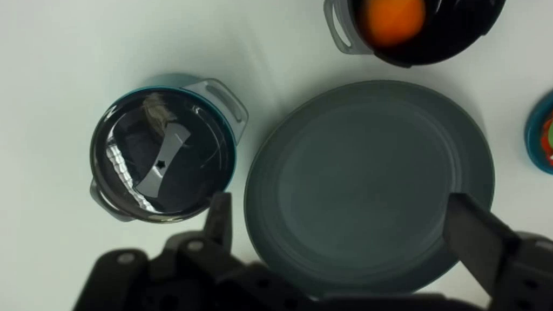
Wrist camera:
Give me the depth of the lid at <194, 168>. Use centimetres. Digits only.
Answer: 31.7
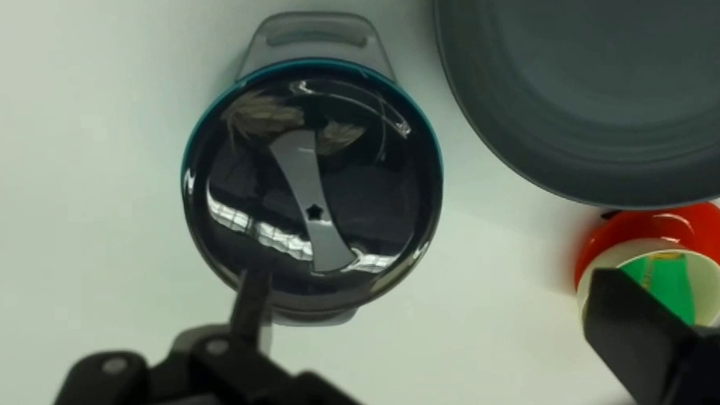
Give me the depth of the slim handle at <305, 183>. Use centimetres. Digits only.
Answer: 24.0
